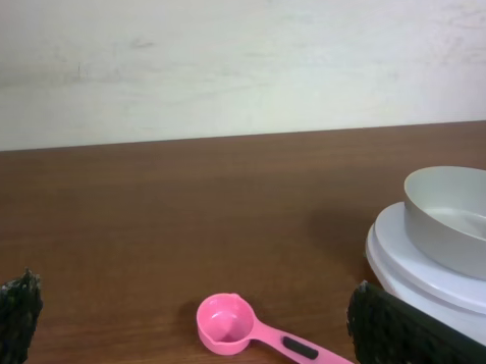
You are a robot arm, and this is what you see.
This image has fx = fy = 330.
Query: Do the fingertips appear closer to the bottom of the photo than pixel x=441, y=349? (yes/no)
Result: no
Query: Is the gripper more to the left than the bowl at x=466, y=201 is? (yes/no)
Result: yes
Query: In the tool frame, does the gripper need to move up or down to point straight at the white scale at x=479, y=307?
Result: down
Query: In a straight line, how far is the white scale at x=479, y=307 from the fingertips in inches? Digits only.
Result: 10.6
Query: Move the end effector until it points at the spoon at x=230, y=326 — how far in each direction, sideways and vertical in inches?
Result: right: 1.0; down: 6.1
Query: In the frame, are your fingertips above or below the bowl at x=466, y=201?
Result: below
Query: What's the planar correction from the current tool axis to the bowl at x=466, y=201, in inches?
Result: right: 10.4; down: 3.5
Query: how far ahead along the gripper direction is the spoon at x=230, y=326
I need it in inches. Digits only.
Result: 4.8
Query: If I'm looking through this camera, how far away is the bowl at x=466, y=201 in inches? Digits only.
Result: 12.8
